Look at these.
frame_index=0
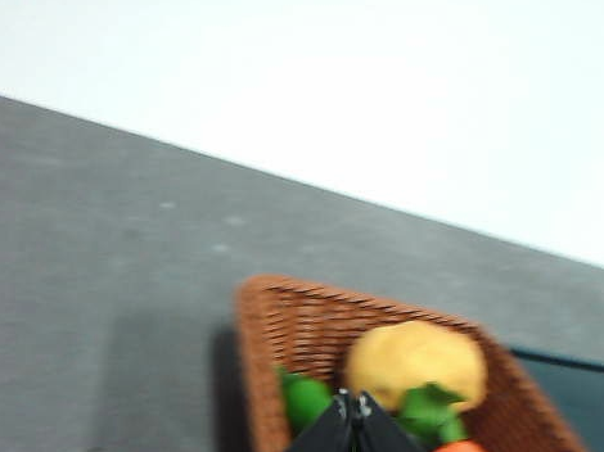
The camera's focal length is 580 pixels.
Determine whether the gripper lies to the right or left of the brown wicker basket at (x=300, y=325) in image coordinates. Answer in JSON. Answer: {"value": "right"}
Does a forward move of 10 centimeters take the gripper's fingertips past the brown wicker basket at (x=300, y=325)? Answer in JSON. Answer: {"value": false}
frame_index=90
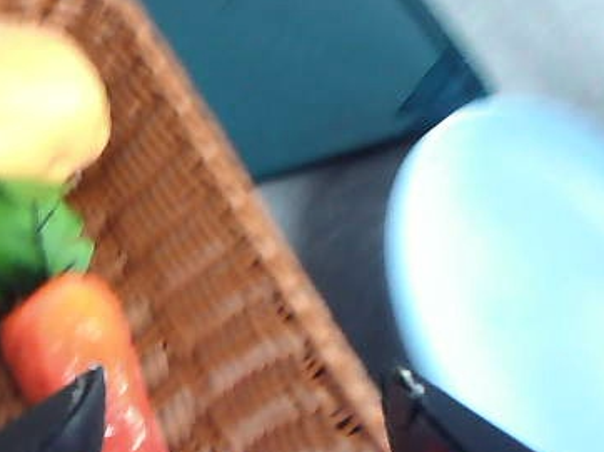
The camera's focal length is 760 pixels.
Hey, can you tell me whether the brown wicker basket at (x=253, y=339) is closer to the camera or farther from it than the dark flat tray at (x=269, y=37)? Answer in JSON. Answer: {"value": "closer"}
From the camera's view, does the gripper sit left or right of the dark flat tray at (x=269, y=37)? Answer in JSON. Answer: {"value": "left"}
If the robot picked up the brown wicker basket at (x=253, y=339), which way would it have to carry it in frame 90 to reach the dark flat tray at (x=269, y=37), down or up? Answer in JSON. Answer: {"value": "up"}
